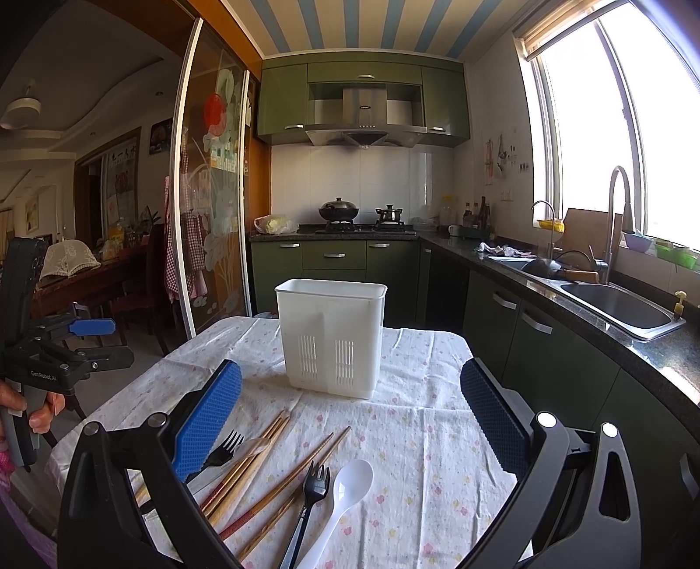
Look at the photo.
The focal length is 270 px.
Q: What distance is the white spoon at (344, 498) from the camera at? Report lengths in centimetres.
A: 21.0 centimetres
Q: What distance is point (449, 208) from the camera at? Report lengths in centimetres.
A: 228.4 centimetres
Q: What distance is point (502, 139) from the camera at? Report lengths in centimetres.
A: 145.4 centimetres
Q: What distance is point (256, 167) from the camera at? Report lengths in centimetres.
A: 200.9 centimetres
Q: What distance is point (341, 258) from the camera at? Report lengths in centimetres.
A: 196.0 centimetres
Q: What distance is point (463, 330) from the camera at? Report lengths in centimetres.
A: 112.1 centimetres
